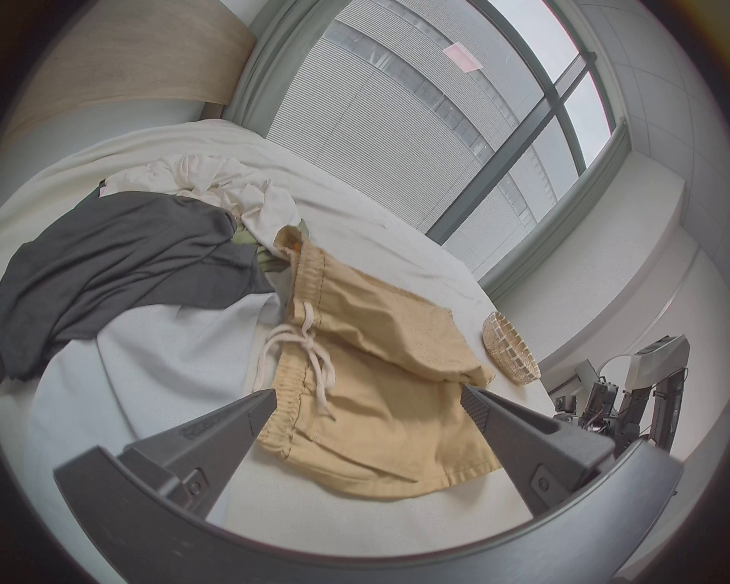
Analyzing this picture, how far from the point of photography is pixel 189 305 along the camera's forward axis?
0.441 ft

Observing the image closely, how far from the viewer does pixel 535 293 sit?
1528mm

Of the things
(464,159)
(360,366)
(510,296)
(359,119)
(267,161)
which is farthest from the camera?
(510,296)

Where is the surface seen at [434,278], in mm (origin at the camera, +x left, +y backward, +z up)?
(-250, -677, 48)

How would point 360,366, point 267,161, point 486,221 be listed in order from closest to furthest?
1. point 360,366
2. point 267,161
3. point 486,221

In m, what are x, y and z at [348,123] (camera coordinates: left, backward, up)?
(0.089, -0.905, 0.960)

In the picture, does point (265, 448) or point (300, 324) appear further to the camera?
point (300, 324)

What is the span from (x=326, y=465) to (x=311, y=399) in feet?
0.204

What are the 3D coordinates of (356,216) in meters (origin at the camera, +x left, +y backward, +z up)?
(0.025, -0.623, 0.249)

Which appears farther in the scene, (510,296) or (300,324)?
(510,296)

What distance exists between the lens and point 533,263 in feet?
4.812

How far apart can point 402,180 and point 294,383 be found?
52.79 inches

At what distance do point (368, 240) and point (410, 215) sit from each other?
0.964 m

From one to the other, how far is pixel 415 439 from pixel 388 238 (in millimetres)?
594

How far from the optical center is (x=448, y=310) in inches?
21.33

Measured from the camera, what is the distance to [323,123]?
883 mm

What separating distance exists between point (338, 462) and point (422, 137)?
146.6 centimetres

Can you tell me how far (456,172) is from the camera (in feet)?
3.858

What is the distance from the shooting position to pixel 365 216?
2.348ft

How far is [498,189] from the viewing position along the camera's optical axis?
1184 mm

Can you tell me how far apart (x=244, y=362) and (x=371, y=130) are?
129.2 cm

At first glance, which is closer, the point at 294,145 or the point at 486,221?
the point at 294,145

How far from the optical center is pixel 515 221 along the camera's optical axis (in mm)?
1376
